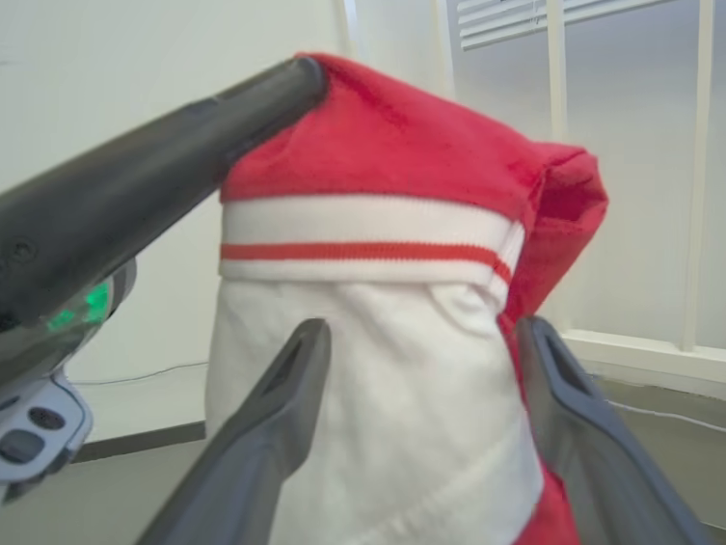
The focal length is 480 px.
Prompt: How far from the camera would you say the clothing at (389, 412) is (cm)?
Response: 10.6 centimeters

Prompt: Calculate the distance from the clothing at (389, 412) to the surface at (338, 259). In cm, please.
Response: 3.7 centimeters

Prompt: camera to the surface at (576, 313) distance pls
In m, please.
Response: 0.975 meters

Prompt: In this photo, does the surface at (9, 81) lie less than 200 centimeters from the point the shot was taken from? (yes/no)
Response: Yes

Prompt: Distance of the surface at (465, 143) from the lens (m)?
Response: 0.113 meters

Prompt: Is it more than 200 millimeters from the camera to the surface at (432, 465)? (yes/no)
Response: No

